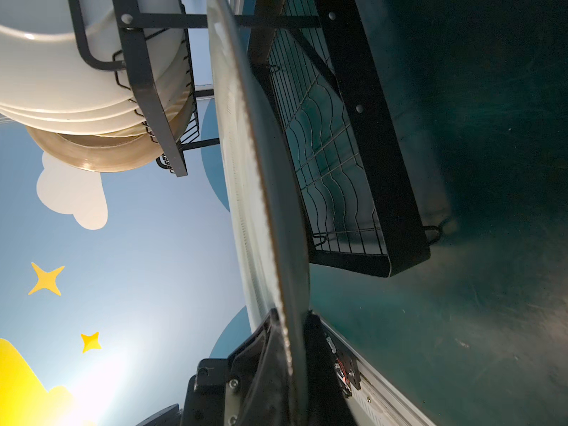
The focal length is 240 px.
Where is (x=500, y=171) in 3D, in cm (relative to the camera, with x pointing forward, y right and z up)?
(17.6, 16.4, 3.0)

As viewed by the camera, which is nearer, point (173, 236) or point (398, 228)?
point (398, 228)

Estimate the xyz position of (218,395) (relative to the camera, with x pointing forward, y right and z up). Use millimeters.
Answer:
(171, -44, -115)

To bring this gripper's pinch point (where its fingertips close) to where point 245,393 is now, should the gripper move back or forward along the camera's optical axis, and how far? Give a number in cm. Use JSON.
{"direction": "forward", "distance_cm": 4.0}

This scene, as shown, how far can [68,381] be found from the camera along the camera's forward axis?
0.725 metres

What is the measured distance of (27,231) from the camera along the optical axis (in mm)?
698

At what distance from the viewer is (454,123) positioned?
0.644 feet

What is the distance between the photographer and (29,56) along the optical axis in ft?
0.556

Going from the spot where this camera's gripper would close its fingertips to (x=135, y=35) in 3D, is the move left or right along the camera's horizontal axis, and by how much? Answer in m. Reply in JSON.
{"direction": "left", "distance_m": 0.119}

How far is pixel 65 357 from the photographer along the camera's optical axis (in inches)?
28.45

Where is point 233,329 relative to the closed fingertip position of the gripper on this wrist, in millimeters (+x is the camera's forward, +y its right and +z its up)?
(753, -173, -328)

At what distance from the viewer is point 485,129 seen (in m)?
0.176

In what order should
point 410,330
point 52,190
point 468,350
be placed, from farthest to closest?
point 52,190
point 410,330
point 468,350

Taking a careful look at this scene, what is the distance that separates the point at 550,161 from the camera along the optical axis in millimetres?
148

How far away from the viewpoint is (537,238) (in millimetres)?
166

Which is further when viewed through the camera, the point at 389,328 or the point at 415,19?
the point at 389,328

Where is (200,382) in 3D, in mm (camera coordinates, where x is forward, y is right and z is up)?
(175, -58, -110)

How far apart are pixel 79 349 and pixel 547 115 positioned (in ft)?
3.452

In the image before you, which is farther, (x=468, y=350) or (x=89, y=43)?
(x=468, y=350)

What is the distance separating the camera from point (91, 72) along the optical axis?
0.180m

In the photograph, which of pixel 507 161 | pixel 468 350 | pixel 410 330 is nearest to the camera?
pixel 507 161

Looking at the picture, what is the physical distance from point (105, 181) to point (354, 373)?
843 millimetres

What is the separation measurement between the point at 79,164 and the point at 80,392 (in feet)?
2.560

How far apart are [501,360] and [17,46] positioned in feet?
1.492

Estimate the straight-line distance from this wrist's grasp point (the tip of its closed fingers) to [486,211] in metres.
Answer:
0.196

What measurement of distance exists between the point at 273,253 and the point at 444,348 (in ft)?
0.998

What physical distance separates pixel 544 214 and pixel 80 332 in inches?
39.92
